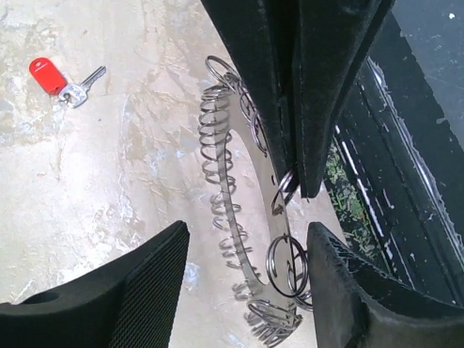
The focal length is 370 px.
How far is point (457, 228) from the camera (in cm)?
33.4
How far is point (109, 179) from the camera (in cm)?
33.9
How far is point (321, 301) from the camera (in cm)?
11.5
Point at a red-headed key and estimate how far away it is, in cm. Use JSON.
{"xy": [42, 69], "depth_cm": 36.8}
